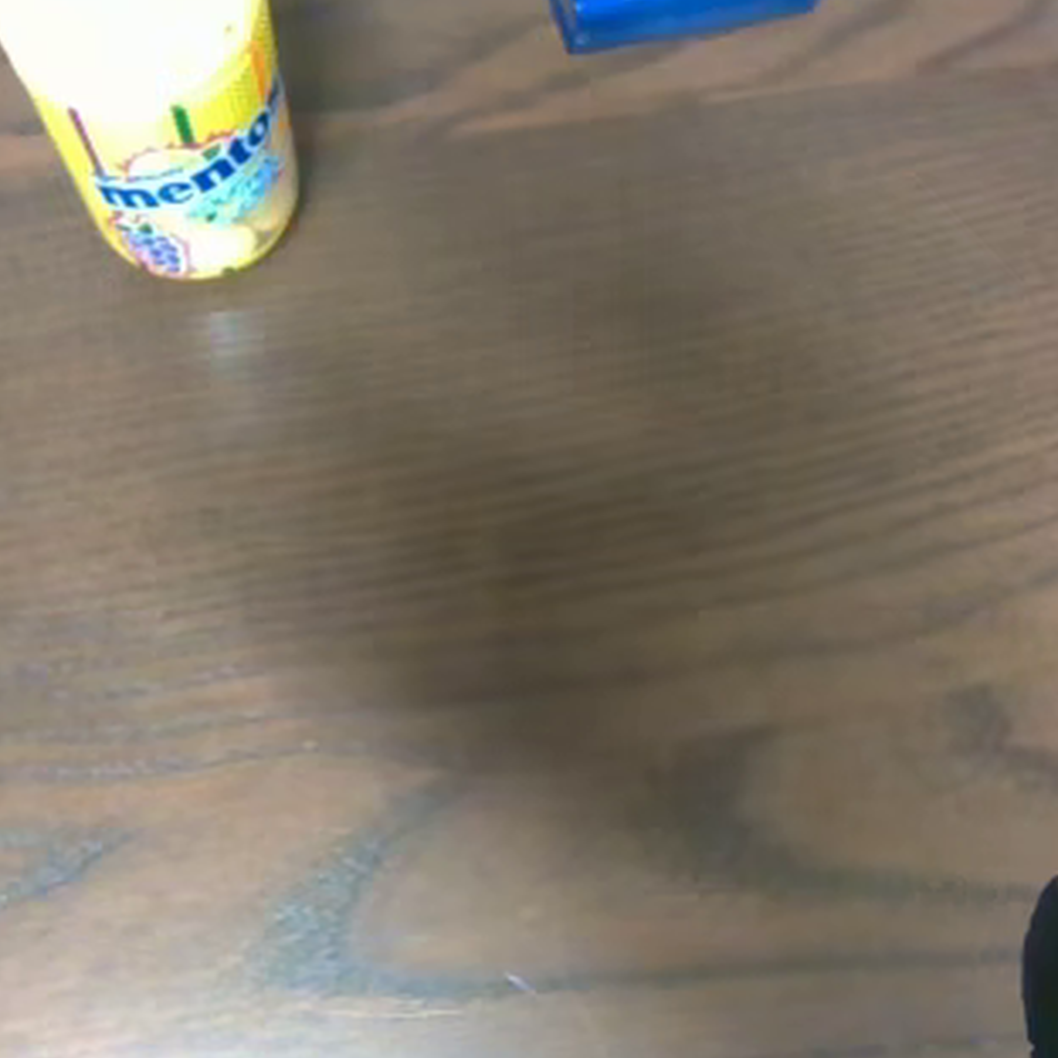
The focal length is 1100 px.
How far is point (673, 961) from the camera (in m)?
0.25
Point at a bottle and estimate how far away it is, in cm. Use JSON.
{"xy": [137, 45], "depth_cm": 21.8}
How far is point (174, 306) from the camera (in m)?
0.30
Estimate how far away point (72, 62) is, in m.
0.22
